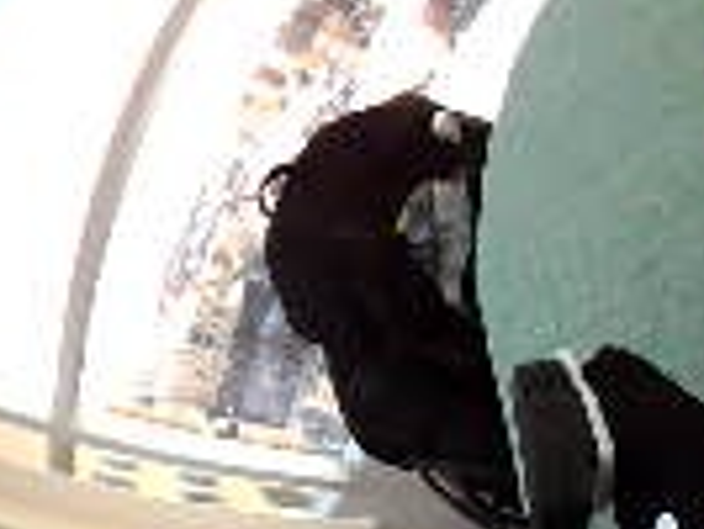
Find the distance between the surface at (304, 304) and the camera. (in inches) Its depth is about 24.4 in.
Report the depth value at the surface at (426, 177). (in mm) It's about 639 mm away.
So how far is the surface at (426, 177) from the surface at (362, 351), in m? Somewhere around 0.287 m.
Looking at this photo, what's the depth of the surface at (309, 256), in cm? 62.0 cm.
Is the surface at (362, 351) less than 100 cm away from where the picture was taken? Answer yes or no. yes
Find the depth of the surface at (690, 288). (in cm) Roughly 16.4 cm from the viewpoint.
